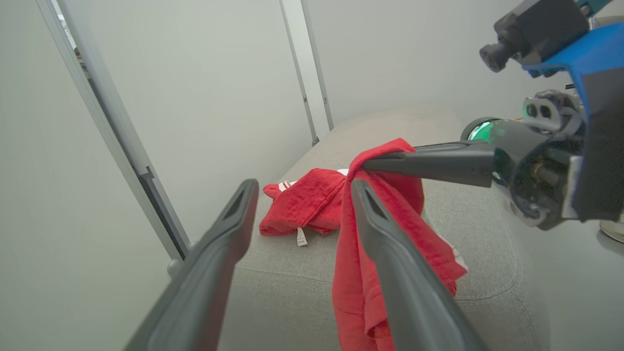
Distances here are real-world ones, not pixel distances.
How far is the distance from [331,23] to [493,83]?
753 mm

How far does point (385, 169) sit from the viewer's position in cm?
17.5

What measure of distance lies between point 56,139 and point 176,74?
1.165ft

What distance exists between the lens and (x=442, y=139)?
2.203ft

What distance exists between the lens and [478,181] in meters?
0.151

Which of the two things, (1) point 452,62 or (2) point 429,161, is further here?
(1) point 452,62

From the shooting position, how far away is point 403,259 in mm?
66

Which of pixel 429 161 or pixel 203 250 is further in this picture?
pixel 429 161

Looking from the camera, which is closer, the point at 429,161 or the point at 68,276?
the point at 429,161

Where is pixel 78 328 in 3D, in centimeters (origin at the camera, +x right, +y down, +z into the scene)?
(-48.6, 32.0, 47.8)

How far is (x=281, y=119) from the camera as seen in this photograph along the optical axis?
4.042ft

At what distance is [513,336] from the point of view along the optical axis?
0.871 feet

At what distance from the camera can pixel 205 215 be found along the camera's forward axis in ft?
2.636

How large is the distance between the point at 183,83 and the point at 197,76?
0.064 m

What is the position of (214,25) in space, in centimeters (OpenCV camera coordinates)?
(-34.7, -53.4, 83.2)

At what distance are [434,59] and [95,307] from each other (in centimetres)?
137.7

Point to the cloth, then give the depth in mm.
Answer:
(408,191), 188 mm

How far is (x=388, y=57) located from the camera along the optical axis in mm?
1077
